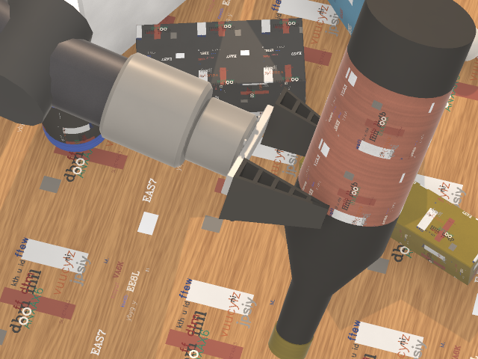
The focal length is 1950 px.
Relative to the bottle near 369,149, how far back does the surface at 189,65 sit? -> 1.4 feet.
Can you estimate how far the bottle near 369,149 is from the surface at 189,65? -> 1.5 feet.
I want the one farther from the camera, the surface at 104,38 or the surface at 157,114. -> The surface at 104,38.
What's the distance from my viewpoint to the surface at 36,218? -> 5.7 feet.
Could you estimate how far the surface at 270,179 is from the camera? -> 4.4 feet.
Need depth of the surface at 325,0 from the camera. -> 6.1 feet.
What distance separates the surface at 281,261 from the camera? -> 5.7 feet.
